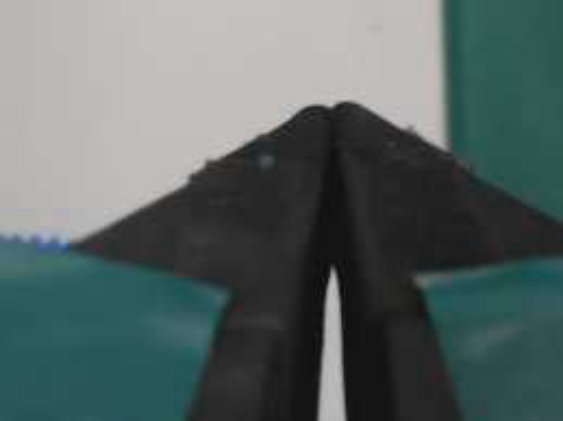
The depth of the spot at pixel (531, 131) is 13.4 inches.
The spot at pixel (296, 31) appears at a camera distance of 14.3 inches.
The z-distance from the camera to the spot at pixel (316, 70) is 14.0 inches.
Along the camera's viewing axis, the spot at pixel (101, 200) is 13.7 inches out.
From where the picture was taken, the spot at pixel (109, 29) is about 14.7 inches away.
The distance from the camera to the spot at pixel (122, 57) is 14.5 inches.
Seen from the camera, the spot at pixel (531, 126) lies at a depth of 13.5 inches.
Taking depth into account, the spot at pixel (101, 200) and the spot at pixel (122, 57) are 1.7 inches apart.
